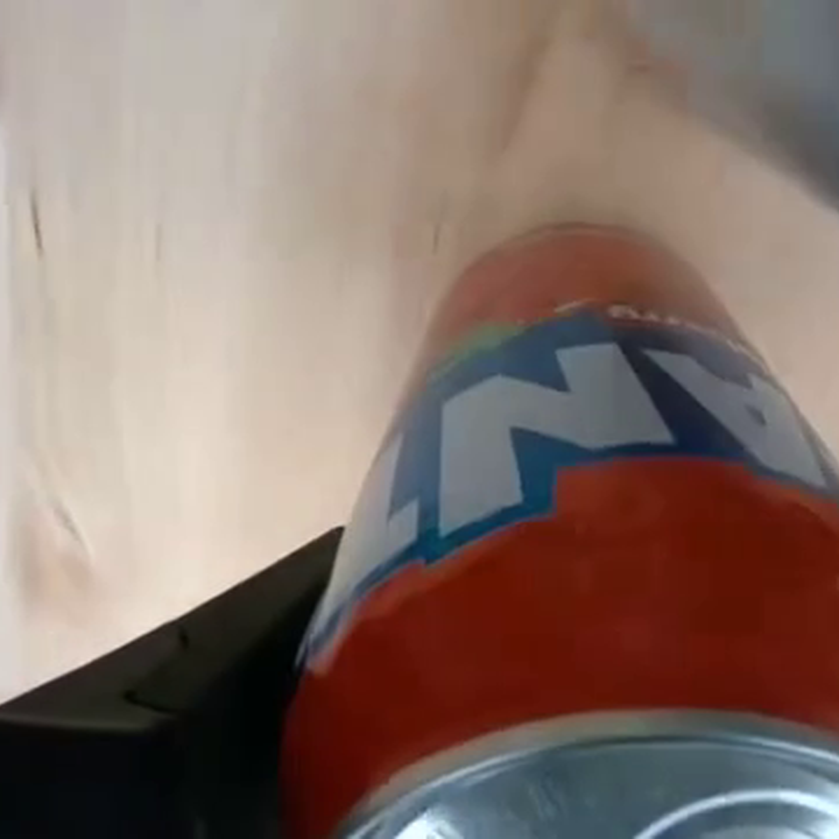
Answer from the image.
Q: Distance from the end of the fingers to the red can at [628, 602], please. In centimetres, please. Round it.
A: around 5 cm
